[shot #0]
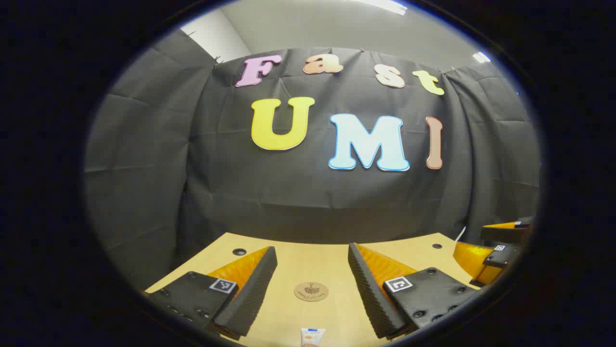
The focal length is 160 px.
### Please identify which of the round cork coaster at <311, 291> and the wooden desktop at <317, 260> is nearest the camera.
The round cork coaster.

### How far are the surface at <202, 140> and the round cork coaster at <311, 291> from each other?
1.004 m.

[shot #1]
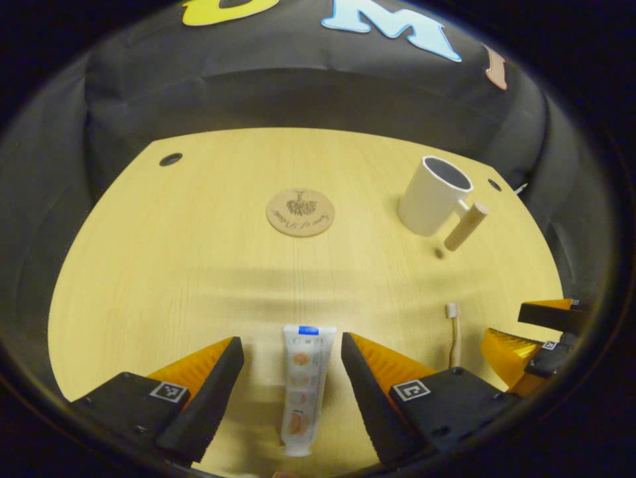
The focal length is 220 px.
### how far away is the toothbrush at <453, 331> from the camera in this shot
0.194 m.

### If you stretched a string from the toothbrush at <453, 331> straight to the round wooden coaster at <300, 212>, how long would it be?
0.270 m.

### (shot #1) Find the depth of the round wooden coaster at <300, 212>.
0.287 m.

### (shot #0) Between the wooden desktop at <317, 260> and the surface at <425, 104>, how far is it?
1.157 m.

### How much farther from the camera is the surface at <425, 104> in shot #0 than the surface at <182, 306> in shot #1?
0.496 m.

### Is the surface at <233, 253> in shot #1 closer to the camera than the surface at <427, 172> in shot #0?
Yes.

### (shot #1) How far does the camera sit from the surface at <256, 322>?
0.183 m.

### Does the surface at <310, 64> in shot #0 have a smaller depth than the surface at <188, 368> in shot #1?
No.

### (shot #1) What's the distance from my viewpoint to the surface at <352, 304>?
0.209 m.

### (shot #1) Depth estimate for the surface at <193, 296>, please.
0.188 m.

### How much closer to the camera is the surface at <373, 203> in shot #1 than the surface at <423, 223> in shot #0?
0.372 m.

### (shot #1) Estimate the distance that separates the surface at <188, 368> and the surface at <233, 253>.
0.166 m.

